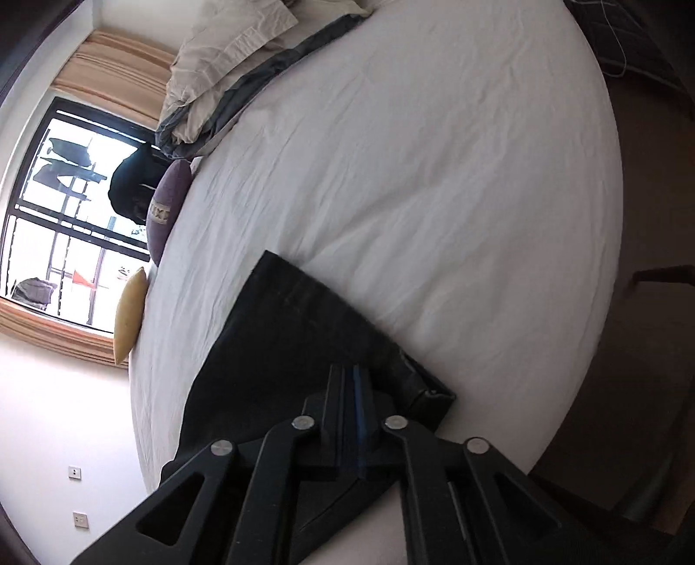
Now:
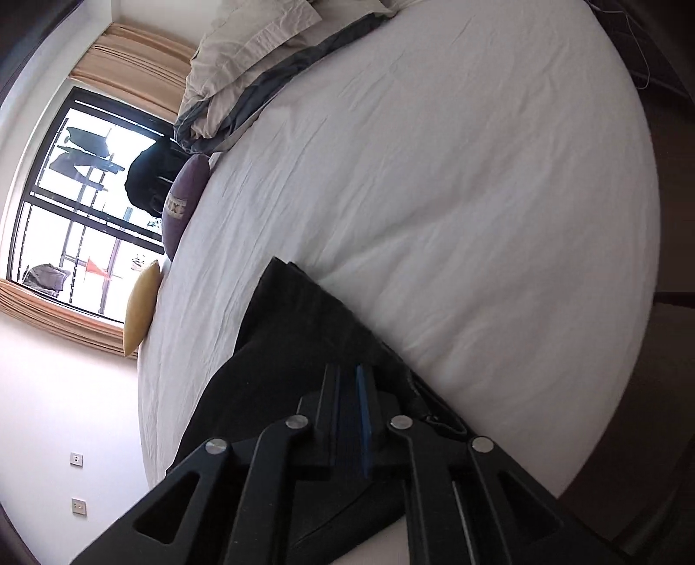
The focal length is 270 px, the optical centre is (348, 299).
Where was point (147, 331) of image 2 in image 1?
[136, 339]
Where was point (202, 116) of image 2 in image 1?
[183, 121]
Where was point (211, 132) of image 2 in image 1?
[192, 137]
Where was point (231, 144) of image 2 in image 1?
[212, 148]
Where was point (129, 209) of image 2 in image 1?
[113, 218]
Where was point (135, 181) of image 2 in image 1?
[118, 189]
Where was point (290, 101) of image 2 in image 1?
[269, 103]
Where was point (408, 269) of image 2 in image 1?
[378, 248]
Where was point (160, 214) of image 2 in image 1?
[143, 221]
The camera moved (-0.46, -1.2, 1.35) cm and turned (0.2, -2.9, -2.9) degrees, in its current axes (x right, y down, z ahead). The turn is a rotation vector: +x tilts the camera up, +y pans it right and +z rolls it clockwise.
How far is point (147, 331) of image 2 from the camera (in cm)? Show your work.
Same point in image 1: (136, 339)
Lens distortion: too large to triangulate
Estimated depth: about 94.3 cm
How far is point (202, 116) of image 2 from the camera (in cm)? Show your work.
Same point in image 1: (183, 121)
Lens distortion: too large to triangulate
Estimated depth: about 72.1 cm
